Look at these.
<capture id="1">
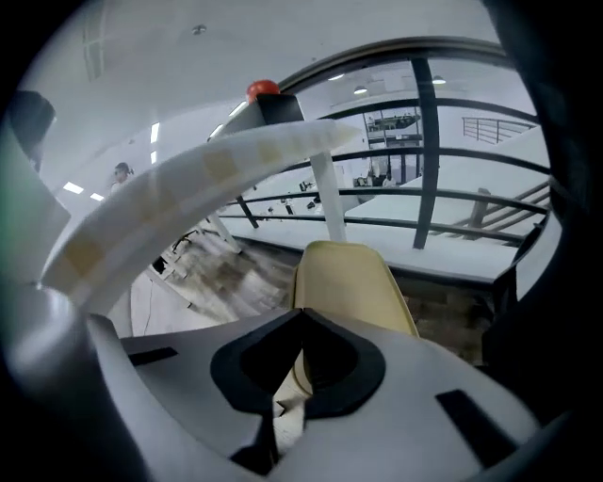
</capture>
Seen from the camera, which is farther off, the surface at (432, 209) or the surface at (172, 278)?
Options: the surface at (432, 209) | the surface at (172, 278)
the surface at (172, 278)
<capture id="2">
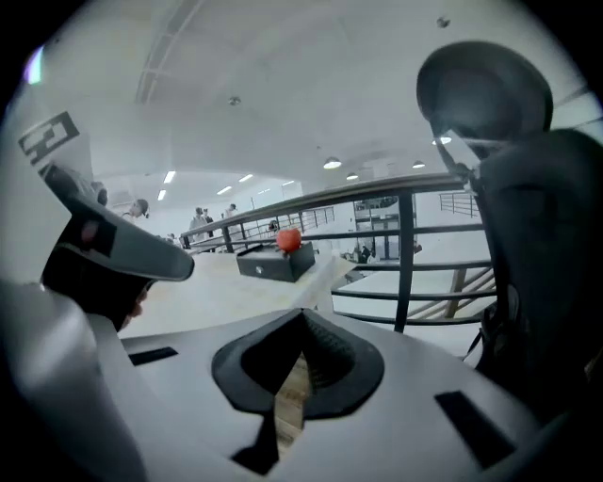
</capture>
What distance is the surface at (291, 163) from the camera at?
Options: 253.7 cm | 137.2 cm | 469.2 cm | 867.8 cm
469.2 cm
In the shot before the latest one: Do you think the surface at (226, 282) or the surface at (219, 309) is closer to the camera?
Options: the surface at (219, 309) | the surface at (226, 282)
the surface at (219, 309)
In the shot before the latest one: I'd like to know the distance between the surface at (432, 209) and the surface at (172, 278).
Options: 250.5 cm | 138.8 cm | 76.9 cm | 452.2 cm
250.5 cm
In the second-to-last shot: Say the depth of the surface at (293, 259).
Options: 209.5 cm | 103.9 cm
103.9 cm
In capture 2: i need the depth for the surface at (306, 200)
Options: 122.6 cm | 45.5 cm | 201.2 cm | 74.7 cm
74.7 cm
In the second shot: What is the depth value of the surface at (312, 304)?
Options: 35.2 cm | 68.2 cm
35.2 cm
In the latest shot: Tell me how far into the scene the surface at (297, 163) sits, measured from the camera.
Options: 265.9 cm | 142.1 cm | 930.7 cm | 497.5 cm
497.5 cm
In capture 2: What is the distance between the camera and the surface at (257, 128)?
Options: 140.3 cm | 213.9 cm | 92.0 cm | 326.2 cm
326.2 cm
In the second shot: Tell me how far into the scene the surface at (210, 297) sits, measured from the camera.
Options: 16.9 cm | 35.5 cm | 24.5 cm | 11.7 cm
35.5 cm
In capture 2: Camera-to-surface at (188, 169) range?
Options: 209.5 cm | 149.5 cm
209.5 cm
